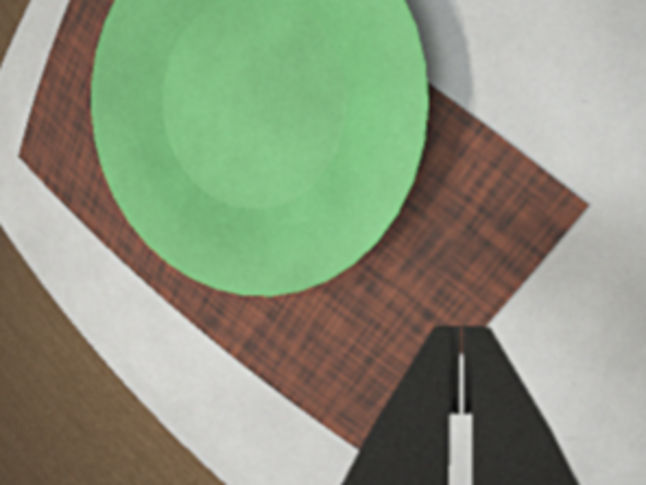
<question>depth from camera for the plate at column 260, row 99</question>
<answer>269 millimeters</answer>
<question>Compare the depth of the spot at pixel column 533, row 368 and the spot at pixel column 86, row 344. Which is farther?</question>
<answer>the spot at pixel column 86, row 344</answer>
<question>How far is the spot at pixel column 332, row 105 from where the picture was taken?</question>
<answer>256 millimeters</answer>
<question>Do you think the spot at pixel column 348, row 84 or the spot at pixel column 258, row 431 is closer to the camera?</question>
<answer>the spot at pixel column 348, row 84</answer>
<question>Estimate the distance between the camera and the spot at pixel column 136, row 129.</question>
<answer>298 millimeters</answer>
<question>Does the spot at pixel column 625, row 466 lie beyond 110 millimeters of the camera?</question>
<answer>yes</answer>
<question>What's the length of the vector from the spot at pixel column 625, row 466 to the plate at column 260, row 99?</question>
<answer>283 millimeters</answer>
